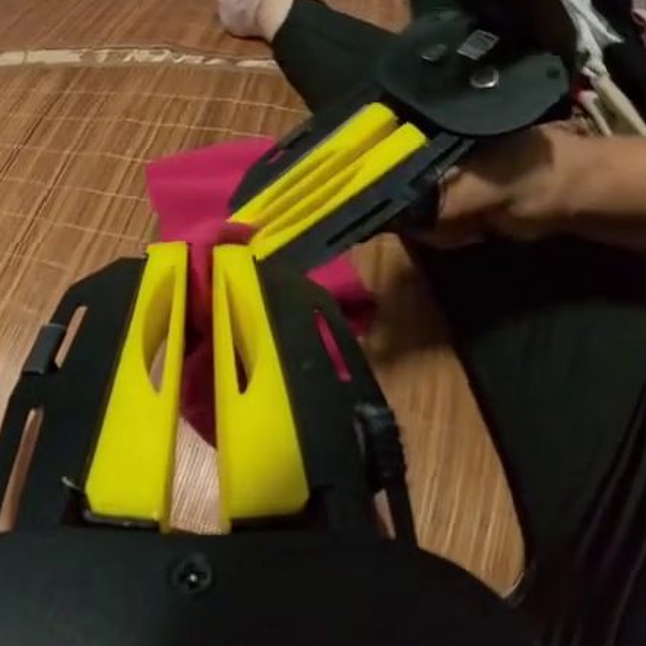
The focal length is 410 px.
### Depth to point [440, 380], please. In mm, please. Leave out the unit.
503

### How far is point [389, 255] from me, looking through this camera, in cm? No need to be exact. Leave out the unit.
55

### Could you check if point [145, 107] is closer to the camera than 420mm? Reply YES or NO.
NO

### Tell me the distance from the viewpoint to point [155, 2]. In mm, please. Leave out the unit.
753

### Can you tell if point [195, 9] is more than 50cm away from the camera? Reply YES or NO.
YES

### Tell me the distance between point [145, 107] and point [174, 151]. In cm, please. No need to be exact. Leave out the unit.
16

